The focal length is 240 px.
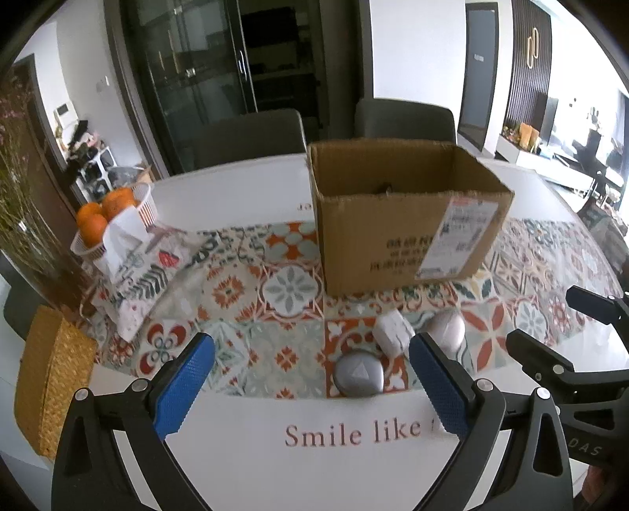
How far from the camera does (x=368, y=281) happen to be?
0.975 feet

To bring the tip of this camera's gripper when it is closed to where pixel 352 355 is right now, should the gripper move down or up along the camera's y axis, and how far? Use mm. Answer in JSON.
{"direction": "down", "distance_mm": 60}

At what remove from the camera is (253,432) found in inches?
8.69

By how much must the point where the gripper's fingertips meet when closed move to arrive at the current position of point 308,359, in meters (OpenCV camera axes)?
(-0.004, 0.075, 0.144)

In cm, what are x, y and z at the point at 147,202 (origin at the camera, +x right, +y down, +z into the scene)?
(-38.0, -15.1, 45.1)

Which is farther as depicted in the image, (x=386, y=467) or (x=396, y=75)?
(x=396, y=75)

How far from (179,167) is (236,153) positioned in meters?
1.276

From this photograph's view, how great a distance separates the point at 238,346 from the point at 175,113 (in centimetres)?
172.0

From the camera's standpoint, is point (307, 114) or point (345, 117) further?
point (307, 114)

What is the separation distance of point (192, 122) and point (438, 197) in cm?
173.6

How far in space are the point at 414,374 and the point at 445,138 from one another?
32.29 inches

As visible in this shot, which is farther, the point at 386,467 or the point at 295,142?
the point at 295,142

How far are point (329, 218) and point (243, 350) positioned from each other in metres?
0.195

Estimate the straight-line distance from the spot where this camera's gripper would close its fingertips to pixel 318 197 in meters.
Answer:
0.127

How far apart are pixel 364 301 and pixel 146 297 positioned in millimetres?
327

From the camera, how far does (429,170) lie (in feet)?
1.074

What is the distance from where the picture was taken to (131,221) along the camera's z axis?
11.77 inches

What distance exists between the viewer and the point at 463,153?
282 mm

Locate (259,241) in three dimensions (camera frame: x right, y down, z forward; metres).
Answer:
(-0.090, -0.044, 0.409)

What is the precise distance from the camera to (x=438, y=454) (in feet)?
0.588

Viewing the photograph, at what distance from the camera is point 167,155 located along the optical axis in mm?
1458

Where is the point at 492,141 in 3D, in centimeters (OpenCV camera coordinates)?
(213.7, -148.8, 197.3)

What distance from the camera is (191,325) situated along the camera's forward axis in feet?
1.030

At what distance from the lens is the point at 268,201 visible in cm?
48.6

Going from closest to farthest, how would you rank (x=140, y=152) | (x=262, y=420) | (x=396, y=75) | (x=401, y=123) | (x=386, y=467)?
1. (x=386, y=467)
2. (x=262, y=420)
3. (x=401, y=123)
4. (x=396, y=75)
5. (x=140, y=152)

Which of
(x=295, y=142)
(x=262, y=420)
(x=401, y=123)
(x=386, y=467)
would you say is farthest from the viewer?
(x=401, y=123)

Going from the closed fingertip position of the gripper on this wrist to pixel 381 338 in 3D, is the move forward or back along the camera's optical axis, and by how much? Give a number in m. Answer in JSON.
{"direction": "forward", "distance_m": 0.123}
